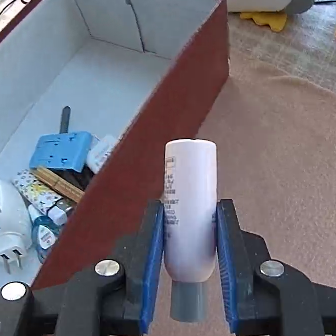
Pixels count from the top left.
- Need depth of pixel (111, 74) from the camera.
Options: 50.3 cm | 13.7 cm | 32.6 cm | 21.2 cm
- 32.6 cm
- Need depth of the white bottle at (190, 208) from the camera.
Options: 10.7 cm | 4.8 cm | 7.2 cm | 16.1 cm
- 10.7 cm
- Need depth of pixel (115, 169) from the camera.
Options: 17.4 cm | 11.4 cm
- 17.4 cm
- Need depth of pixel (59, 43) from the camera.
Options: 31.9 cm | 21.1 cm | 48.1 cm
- 31.9 cm
